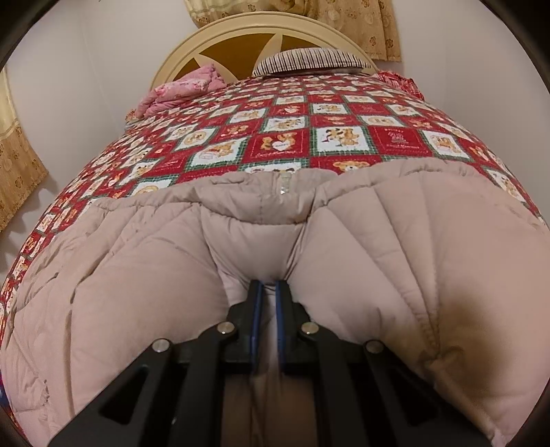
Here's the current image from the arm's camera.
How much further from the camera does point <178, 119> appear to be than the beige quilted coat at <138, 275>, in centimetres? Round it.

Estimated 47cm.

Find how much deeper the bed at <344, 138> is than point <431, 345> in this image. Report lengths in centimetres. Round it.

That's about 20cm.

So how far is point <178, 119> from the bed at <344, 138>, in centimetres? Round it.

Just about 58cm.

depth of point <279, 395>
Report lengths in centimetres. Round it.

Looks like 7cm.

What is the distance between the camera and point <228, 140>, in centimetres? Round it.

Roughly 32cm.

